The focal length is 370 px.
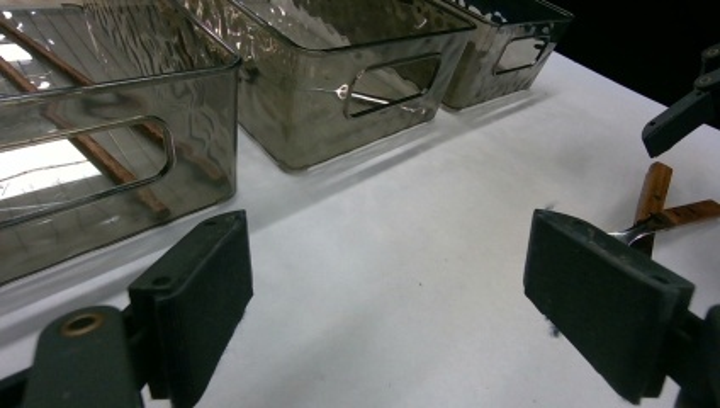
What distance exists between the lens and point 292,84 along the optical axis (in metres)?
0.181

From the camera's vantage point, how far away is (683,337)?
61 mm

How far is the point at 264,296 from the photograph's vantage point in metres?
0.162

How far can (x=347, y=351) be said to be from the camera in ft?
0.504

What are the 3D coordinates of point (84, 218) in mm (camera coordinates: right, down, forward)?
(-108, 6, 143)

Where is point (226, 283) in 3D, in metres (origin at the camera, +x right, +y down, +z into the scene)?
(-0.030, 0.018, 0.082)

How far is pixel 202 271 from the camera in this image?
0.234ft

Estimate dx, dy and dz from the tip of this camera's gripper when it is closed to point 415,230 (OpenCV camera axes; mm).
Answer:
(22, 7, 98)

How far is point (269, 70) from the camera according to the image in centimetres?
19.0

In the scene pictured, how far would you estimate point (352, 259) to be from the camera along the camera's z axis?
188 millimetres

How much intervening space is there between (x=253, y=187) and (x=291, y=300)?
7.3 centimetres

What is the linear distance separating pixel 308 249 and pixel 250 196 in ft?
0.152

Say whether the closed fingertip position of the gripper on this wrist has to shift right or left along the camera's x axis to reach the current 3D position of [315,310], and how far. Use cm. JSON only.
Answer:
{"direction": "left", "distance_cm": 3.0}

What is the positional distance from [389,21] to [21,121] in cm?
28.1

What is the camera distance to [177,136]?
0.488 ft

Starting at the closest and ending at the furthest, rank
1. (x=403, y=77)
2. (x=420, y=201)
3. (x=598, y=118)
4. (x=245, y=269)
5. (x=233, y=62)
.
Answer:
(x=245, y=269), (x=233, y=62), (x=420, y=201), (x=403, y=77), (x=598, y=118)

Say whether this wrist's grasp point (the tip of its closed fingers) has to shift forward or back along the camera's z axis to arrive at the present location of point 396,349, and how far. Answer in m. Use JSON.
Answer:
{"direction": "forward", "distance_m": 0.045}

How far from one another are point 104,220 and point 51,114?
0.052 metres

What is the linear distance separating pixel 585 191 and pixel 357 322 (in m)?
0.220

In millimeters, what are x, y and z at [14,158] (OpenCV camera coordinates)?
(-171, -22, 181)

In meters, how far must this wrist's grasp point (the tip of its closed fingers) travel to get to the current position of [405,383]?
0.075

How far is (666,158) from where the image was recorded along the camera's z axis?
0.355 metres

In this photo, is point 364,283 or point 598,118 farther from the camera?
point 598,118

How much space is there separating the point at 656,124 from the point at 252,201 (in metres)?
0.256

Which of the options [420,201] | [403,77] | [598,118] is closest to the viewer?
[420,201]

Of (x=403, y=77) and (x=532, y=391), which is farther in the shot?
(x=403, y=77)

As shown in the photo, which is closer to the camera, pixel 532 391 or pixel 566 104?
pixel 532 391
